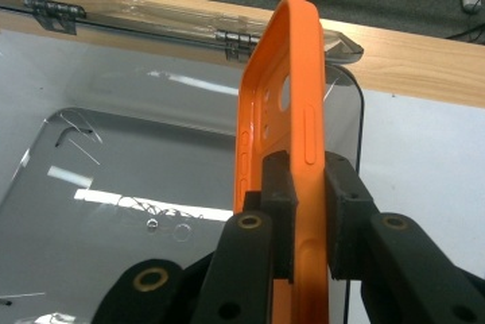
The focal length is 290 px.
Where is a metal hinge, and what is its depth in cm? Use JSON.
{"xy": [241, 42], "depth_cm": 15.0}
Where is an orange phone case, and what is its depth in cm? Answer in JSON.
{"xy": [298, 64], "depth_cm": 9.9}
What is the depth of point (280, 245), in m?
0.076
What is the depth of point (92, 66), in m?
0.257
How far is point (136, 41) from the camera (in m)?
0.168
